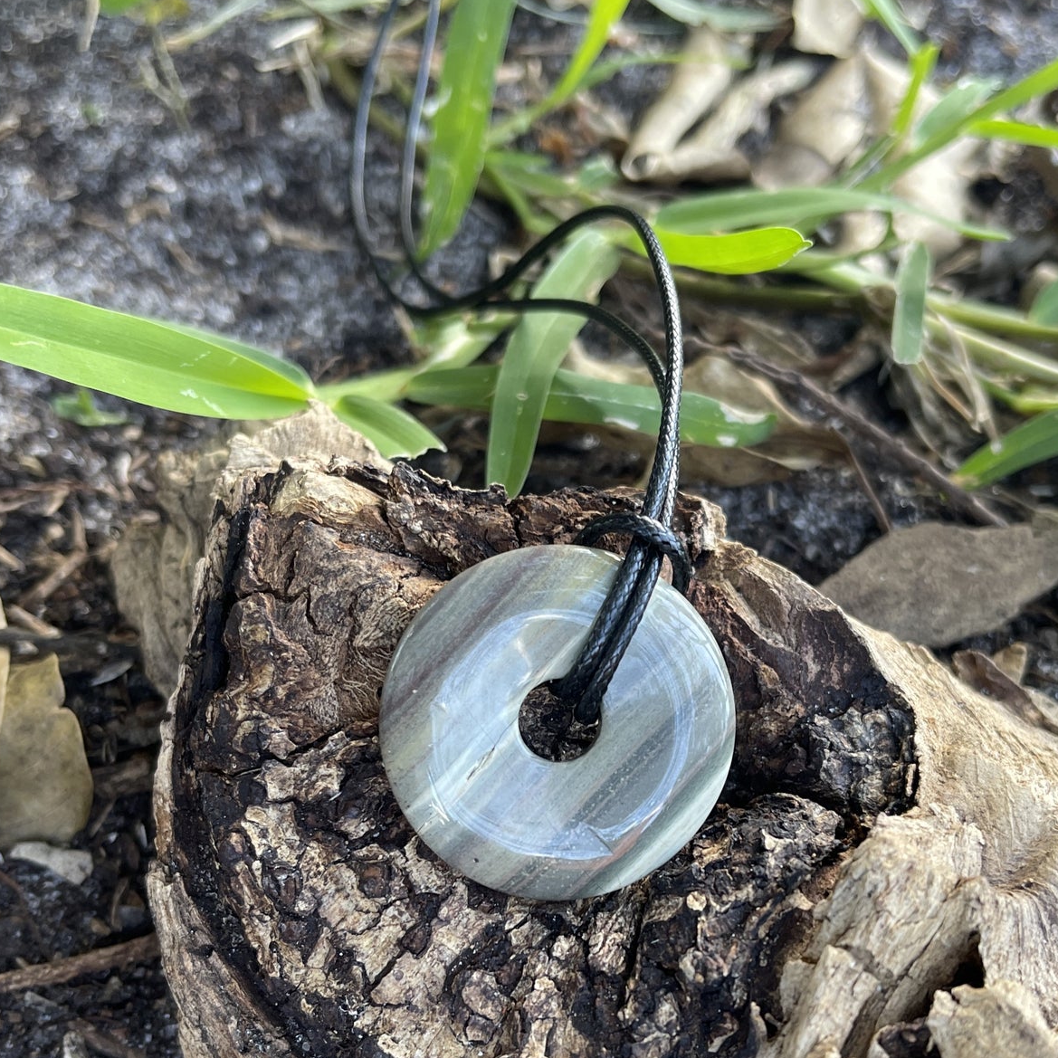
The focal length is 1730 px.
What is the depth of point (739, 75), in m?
0.321
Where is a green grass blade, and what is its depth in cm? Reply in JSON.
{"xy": [602, 405], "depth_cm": 25.2}
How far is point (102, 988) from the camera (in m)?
0.220
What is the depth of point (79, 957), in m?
0.221
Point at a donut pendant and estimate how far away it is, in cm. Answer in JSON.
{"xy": [526, 788], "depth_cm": 19.5}
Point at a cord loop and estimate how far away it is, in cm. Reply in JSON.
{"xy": [645, 537], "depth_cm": 19.4}
